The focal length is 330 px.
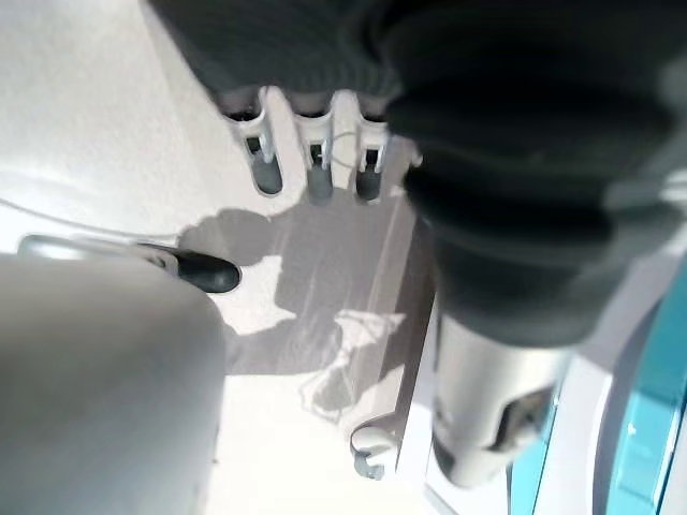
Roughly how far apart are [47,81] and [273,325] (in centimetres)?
55.9

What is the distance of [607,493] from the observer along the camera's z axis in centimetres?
35.2

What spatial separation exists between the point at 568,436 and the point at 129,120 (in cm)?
82.1

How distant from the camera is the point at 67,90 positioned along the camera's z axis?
54.7 cm

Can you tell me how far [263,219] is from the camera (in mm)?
689

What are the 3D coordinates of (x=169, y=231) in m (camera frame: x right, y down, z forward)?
(-0.320, -0.100, 0.629)

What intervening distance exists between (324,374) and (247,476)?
267 mm

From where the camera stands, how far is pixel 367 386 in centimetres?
80.5

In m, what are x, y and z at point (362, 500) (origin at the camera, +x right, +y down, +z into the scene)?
(0.062, 0.544, 0.833)

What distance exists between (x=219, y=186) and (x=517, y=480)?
2.269 feet

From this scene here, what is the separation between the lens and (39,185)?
1.786ft

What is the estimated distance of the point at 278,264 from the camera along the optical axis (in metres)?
0.707

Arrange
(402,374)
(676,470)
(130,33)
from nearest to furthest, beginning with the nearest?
(676,470), (130,33), (402,374)

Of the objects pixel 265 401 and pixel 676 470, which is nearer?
pixel 676 470

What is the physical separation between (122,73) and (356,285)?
0.589m

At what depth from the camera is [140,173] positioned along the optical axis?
0.602 m

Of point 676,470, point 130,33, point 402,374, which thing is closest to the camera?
point 676,470

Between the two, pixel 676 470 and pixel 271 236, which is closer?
pixel 676 470

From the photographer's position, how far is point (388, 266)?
31.20 inches

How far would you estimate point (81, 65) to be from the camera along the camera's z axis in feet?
1.815

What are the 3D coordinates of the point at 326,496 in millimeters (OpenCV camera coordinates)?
(-26, 509, 795)

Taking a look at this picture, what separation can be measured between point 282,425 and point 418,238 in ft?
1.769
